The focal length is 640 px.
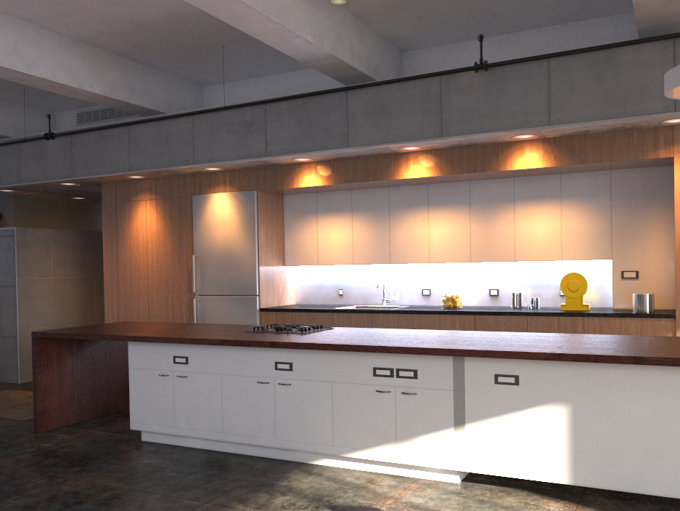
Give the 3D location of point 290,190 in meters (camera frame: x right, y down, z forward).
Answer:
(-0.59, -0.77, 7.75)

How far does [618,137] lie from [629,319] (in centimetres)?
166

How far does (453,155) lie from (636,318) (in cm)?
237

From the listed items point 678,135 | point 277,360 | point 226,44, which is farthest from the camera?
point 226,44

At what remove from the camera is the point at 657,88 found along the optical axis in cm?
523

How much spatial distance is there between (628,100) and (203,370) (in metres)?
4.20

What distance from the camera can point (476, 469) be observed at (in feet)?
14.0

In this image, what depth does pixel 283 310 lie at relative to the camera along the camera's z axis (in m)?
7.51

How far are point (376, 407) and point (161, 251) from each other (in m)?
4.71

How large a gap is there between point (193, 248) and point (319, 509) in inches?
189

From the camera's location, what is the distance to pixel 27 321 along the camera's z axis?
9.12 meters

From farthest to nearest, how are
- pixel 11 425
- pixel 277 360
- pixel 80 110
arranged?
pixel 80 110 → pixel 11 425 → pixel 277 360

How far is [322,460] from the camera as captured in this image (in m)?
4.90

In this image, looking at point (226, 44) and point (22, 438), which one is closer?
point (22, 438)

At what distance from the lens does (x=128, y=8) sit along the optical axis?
6173 millimetres

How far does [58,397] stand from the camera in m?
6.38

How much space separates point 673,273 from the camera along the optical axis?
6.07 metres

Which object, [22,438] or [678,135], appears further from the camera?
[22,438]

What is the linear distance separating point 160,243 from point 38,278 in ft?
7.21

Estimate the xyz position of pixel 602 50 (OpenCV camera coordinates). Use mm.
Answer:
(2234, -1741, 5431)

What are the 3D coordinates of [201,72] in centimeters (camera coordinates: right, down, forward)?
(-172, -227, 816)

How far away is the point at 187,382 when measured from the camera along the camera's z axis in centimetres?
546

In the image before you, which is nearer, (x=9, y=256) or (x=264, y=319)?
(x=264, y=319)
